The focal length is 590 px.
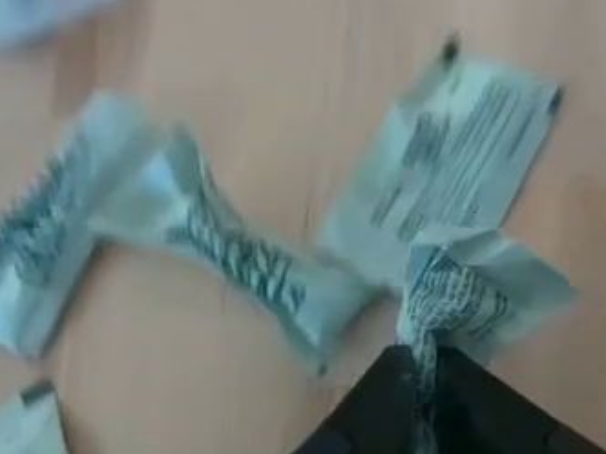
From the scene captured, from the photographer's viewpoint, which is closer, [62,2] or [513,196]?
[513,196]

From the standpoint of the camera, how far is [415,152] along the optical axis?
5.29 inches

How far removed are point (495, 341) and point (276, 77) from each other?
0.277 feet

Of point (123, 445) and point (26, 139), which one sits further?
point (26, 139)

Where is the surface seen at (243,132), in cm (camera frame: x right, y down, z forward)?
(-1.4, -2.3, 14.8)

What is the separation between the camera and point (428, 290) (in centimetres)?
10.1

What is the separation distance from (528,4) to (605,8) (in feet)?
0.061

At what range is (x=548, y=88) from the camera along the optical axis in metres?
0.134

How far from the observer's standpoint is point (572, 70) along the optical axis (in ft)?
0.451

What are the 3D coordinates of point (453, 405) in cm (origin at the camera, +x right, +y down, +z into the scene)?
(2.1, 2.5, 8.1)

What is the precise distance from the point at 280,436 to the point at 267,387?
0.011 m

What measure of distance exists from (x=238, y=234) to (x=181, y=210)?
0.013 m

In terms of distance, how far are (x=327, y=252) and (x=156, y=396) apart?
1.95 inches

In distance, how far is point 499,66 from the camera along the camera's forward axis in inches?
5.38

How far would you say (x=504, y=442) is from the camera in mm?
65

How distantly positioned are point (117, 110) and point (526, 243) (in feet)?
0.314

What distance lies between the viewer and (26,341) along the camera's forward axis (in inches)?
5.46

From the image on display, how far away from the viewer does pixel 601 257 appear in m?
0.123

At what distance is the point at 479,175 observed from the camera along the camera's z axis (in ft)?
0.429

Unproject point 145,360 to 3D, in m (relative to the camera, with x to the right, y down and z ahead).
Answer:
(-0.035, 0.030, 0.135)

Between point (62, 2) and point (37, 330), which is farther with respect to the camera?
point (62, 2)
